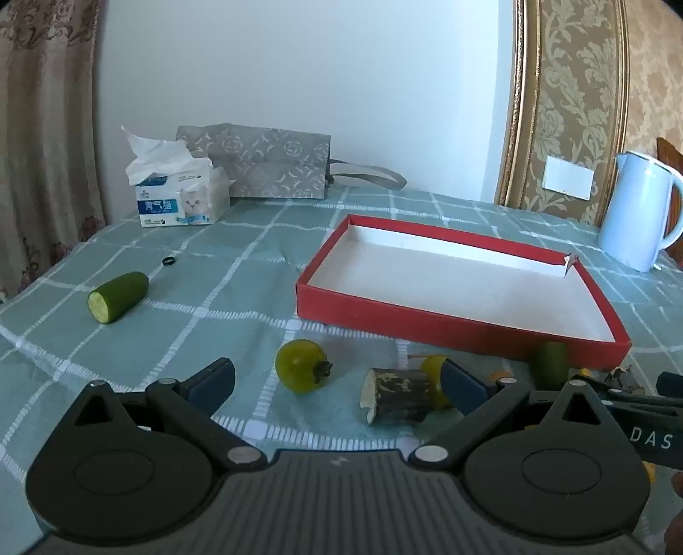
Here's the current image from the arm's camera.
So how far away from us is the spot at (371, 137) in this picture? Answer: I'd estimate 755mm.
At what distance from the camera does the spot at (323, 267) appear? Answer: It's about 317mm away.
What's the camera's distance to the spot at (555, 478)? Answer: Somewhere near 44mm.
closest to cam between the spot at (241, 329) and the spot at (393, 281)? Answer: It's the spot at (241, 329).
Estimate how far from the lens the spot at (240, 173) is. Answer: Maybe 518mm.
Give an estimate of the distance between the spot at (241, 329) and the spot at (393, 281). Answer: About 161mm, straight-line.
